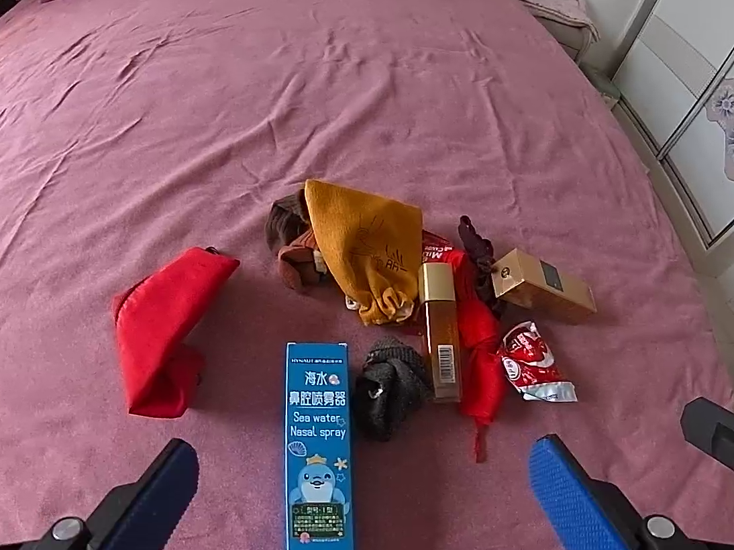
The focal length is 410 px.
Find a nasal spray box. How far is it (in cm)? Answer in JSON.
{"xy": [315, 373], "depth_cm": 29.7}
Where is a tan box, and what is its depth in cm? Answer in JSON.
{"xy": [524, 280], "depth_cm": 33.4}
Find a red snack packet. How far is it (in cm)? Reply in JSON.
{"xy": [531, 370], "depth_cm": 33.4}
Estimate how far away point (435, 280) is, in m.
0.351
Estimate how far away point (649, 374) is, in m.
0.397
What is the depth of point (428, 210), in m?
0.452
